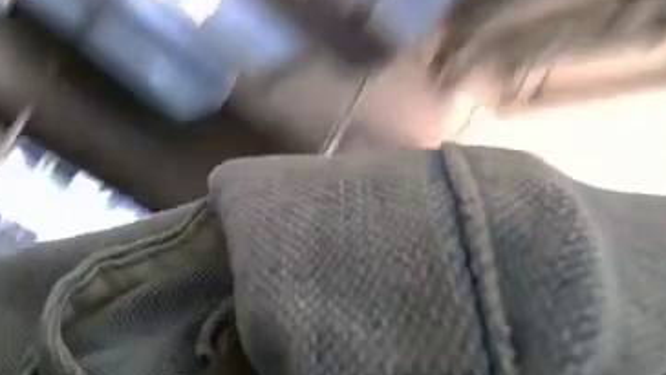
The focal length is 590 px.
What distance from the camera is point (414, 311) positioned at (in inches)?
2.60

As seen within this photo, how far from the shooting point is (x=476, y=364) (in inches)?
2.46

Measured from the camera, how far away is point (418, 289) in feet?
0.221

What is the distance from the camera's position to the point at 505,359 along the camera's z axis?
62 millimetres

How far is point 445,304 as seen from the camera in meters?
0.066
